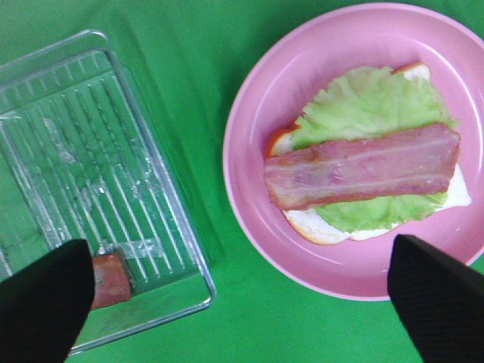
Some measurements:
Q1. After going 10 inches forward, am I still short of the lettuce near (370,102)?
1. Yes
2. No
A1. 2

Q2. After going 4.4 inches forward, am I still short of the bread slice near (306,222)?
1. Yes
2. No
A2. 1

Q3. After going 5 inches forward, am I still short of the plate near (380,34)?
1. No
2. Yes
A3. 2

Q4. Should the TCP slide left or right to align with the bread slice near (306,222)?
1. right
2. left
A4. 1

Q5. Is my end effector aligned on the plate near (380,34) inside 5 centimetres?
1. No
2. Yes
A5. 1

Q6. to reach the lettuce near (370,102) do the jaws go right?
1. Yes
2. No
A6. 1

